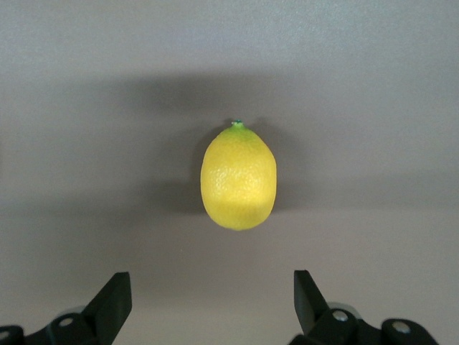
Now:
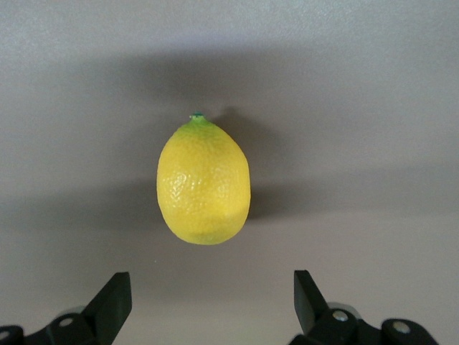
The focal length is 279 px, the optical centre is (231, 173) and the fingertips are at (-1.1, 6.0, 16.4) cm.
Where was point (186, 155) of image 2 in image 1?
[232, 152]
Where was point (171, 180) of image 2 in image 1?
[217, 172]
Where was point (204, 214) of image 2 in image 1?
[243, 201]
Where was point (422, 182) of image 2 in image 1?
[414, 186]
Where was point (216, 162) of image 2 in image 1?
[255, 159]
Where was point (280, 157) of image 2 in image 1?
[299, 160]
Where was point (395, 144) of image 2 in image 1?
[393, 153]
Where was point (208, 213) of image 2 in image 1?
[246, 200]
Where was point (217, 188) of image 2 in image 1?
[255, 180]
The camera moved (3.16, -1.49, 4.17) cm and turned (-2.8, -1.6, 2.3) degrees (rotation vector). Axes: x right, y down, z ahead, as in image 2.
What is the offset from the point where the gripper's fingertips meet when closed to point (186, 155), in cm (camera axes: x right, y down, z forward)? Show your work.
Match in image 1: (232, 152)
Lens distortion: small
With the camera's turn undone = (232, 152) rotated by (2.8, 1.6, -2.3) degrees = (239, 138)
Shift in x = 239 - 186 = 53 px
Pixels from centre = 239 - 231 = 8 px
Depth = (focal length × move right - pixels from centre × move ahead) / shift = (279 × 3.16 - 8 × 4.17) / 53 = (881.64 - 33.36) / 53 = 848.28 / 53 = 16.0 cm
Right of the camera = (x - centre x) × depth / focal length = (186 - 231) × 16.0 / 279 = -2.6 cm
Down from the camera = (y - centre y) × depth / focal length = (155 - 173) × 16.0 / 279 = -1.0 cm
From the fingertips = (right, down, depth) - fingertips = (-2.6, -1.0, 16.0) - (-1.1, 6.0, 16.4) = (-1.5, -7.0, -0.4) cm
Between the fingers? no
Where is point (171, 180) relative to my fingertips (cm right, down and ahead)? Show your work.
Match in image 1: (217, 172)
Lens distortion: small
With the camera's turn undone = (217, 172) rotated by (2.8, 1.6, -2.3) degrees = (224, 159)
Shift in x = 224 - 171 = 53 px
Pixels from centre = 224 - 231 = -7 px
Depth = (focal length × move right - pixels from centre × move ahead) / shift = (279 × 3.16 - (-7) × 4.17) / 53 = (881.64 - (-29.19)) / 53 = 910.83 / 53 = 17.2 cm
Right of the camera = (x - centre x) × depth / focal length = (171 - 231) × 17.2 / 279 = -3.7 cm
Down from the camera = (y - centre y) × depth / focal length = (180 - 173) × 17.2 / 279 = 0.4 cm
From the fingertips = (right, down, depth) - fingertips = (-3.7, 0.4, 17.2) - (-1.1, 6.0, 16.4) = (-2.6, -5.6, 0.8) cm
Between the fingers? no
